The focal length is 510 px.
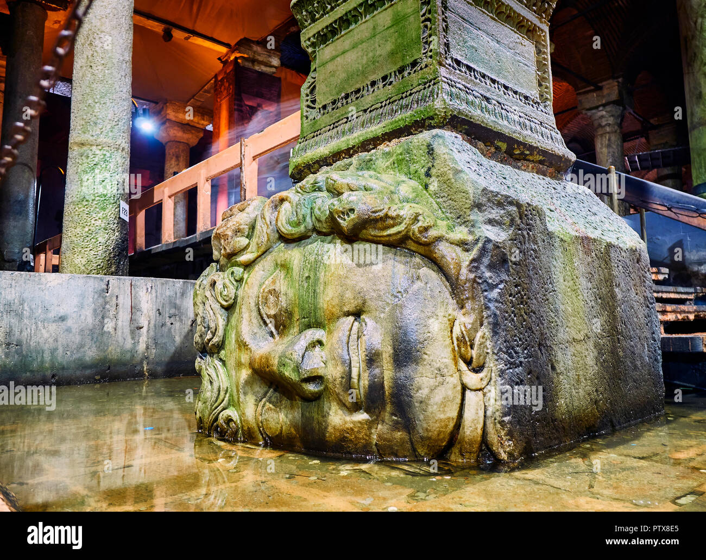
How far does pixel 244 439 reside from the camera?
2092mm

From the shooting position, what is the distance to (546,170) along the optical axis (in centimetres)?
262

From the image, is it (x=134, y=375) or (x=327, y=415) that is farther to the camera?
(x=134, y=375)

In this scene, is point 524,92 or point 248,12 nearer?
point 524,92

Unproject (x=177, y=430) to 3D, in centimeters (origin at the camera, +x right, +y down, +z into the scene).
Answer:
(-79, 68, 231)

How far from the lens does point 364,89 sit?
8.17 ft

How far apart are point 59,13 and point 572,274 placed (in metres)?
10.8

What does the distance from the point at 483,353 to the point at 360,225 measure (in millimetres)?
614

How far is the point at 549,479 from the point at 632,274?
1427mm

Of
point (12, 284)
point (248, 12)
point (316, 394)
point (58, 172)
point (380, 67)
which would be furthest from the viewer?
point (58, 172)

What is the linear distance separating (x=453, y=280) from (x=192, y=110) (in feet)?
41.5

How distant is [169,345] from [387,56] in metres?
3.15

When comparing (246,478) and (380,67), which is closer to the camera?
(246,478)

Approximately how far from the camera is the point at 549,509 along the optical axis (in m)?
1.28

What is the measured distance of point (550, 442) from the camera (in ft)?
6.10

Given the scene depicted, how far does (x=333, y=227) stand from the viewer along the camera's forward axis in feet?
6.31

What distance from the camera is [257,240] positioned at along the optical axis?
221cm

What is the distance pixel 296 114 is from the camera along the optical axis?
18.5ft

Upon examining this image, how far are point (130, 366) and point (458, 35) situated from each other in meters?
3.48

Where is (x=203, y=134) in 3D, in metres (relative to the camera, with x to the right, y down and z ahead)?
(-4.92, -4.78, 16.84)

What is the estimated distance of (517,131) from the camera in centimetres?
240

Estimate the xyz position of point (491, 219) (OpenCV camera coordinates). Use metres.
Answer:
(0.50, -0.22, 1.84)

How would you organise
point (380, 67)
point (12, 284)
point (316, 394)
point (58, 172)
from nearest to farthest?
1. point (316, 394)
2. point (380, 67)
3. point (12, 284)
4. point (58, 172)
